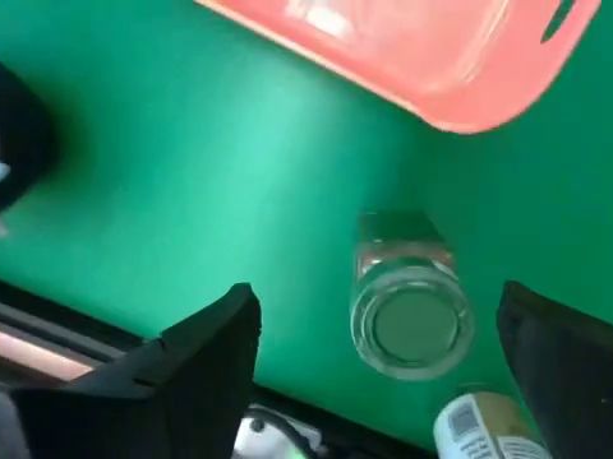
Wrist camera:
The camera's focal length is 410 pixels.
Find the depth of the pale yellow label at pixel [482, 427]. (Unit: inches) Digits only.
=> 8.8
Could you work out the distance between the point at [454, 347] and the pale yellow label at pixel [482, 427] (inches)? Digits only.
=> 4.7
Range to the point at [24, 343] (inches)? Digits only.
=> 10.8
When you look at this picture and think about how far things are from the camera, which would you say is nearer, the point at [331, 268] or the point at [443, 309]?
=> point at [443, 309]
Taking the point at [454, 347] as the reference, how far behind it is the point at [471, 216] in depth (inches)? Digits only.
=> 3.7
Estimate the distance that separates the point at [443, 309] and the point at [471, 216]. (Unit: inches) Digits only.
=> 4.5
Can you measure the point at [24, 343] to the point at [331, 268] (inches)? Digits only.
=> 7.9
